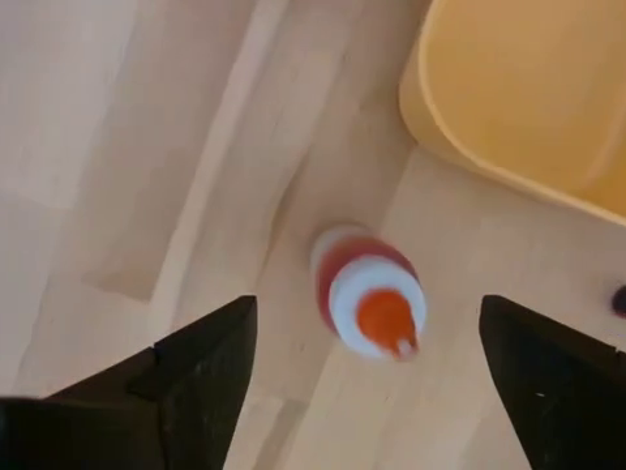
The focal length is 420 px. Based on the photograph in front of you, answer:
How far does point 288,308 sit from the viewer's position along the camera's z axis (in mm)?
210

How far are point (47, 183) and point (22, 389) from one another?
0.100m

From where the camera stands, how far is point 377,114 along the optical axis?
20.2cm

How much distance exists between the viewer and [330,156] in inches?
7.98

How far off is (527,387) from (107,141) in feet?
0.632

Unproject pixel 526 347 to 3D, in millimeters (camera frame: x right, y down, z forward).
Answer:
(43, 23, 82)

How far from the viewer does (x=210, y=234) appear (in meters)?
0.204

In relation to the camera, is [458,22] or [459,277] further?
[459,277]

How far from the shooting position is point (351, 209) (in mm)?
206

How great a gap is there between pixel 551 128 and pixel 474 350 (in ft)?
0.390

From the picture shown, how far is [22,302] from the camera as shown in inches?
8.00

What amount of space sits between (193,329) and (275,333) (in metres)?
0.133

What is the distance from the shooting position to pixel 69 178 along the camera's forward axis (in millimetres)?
198

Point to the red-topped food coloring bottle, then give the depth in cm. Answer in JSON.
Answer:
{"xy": [368, 290], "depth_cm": 11.7}

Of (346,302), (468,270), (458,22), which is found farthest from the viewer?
(468,270)

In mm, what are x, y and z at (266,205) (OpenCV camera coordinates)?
(-22, -14, 204)

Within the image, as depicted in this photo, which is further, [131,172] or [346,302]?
[131,172]

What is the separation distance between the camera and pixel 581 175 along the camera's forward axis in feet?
0.670
